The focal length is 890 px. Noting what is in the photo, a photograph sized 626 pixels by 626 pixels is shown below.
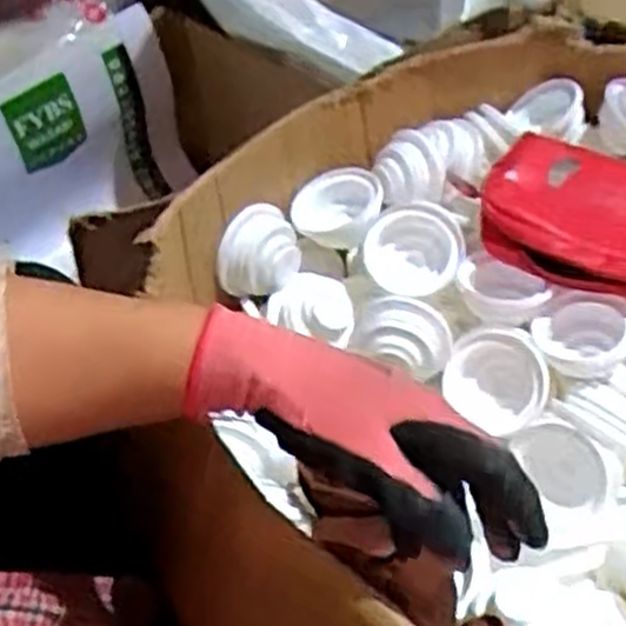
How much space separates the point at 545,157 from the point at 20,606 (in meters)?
0.485

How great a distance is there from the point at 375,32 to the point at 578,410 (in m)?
0.452

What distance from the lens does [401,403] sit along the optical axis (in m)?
0.407

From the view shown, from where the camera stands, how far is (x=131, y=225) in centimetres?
58.1

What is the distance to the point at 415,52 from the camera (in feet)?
2.434

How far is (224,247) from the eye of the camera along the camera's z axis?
642 mm

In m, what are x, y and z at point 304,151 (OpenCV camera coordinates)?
(-0.007, -0.127, 0.696)

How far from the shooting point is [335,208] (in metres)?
0.714

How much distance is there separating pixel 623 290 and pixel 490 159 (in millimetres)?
160

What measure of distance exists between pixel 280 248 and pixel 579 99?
29.3 cm

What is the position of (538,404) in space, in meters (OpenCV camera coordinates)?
(0.161, 0.065, 0.631)

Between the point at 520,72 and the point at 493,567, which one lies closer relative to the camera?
the point at 493,567

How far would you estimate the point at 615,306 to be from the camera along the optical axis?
63.9cm

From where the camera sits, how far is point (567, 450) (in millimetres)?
623

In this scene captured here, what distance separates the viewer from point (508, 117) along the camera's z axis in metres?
0.726

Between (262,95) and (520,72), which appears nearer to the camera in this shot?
(520,72)

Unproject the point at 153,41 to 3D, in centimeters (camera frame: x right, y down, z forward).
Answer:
(-18.2, -31.0, 101.5)

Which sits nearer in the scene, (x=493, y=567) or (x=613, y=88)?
(x=493, y=567)

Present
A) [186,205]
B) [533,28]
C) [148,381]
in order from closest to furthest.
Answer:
1. [148,381]
2. [186,205]
3. [533,28]

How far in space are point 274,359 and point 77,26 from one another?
0.683 m

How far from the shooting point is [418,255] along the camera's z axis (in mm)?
684

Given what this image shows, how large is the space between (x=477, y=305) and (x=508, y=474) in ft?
0.822

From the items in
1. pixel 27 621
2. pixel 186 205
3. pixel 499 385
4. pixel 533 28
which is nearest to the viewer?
pixel 27 621
